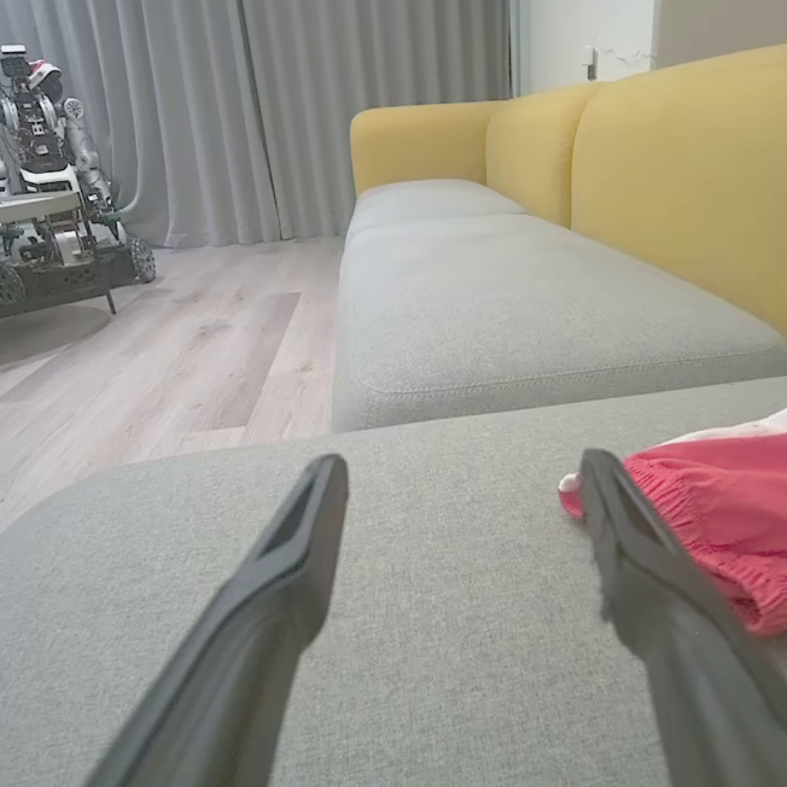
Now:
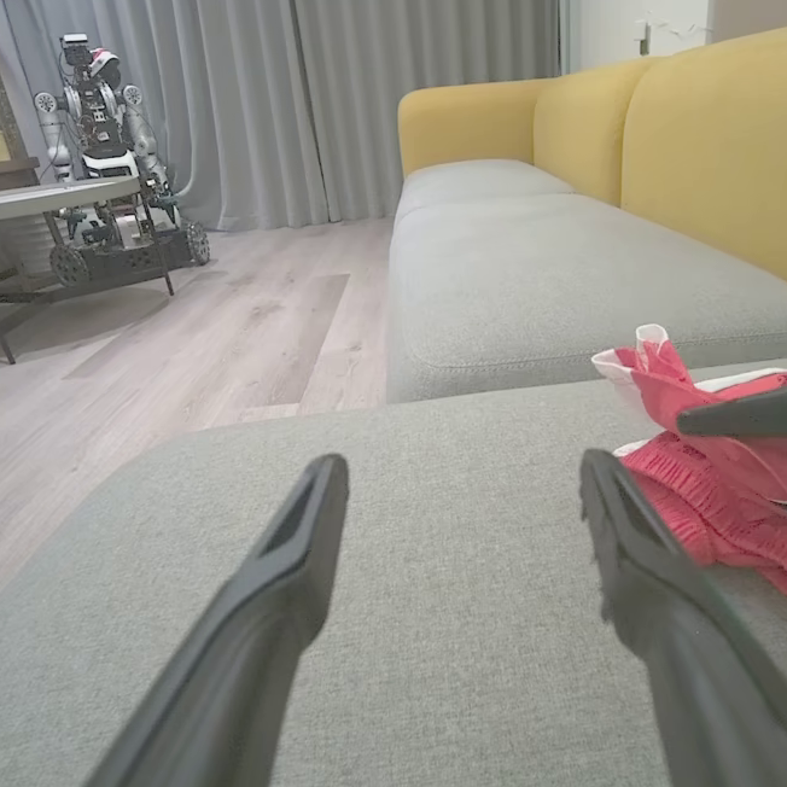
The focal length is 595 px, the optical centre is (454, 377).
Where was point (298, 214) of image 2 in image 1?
[249, 231]
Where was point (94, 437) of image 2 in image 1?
[24, 466]
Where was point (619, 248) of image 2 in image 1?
[569, 269]
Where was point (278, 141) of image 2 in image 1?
[228, 158]
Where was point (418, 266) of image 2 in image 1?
[366, 286]
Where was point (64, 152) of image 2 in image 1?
[0, 166]
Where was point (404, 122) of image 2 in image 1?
[357, 141]
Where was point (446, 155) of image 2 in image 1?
[398, 174]
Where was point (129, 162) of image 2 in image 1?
[70, 176]
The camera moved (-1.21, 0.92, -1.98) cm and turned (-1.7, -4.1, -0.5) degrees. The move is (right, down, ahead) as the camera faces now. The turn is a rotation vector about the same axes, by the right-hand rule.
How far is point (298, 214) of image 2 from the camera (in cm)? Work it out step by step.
Match in image 1: (249, 231)
Lens distortion: small
Corrected for the turn = (249, 231) rotated by (1.7, 4.1, 0.5) degrees = (296, 214)
Shift in x = 296 - 298 = -2 px, too small to triangulate
Estimated depth ≈ 382.3 cm
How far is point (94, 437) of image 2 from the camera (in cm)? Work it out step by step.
Match in image 1: (24, 466)
Lens distortion: too large to triangulate
Estimated depth ≈ 132.1 cm
